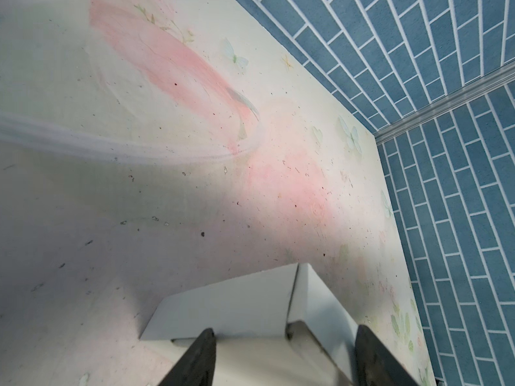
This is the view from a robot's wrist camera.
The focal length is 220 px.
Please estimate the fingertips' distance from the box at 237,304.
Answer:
2.3 centimetres
